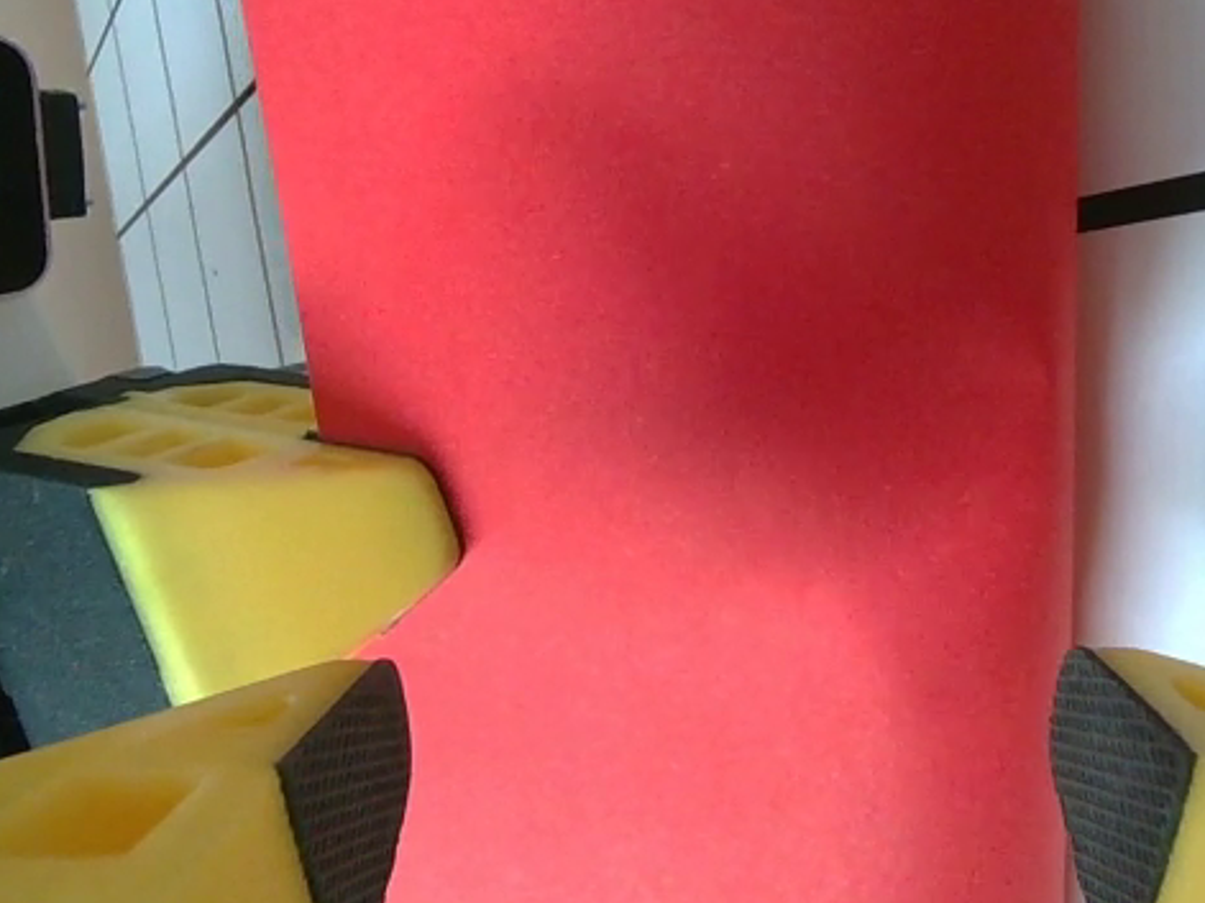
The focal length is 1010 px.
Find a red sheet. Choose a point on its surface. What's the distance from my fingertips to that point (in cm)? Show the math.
Where the fingertips would meet: pixel (730, 706), depth ~ 9.3 cm
Red sheet: pixel (661, 21), depth ~ 11.1 cm
Forward = object depth - fingertip depth = 11.1 - 9.3 = 1.8 cm
Right of the fingertips ~ -0.7 cm
Down from the fingertips ~ -6.8 cm
Distance = sqrt(forward**2 + right**2 + down**2) = sqrt(1.8**2 + (-0.7)**2 + (-6.8)**2) = 7.1 cm
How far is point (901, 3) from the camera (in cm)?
10.3
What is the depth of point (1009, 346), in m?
0.110
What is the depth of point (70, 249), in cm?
62.3
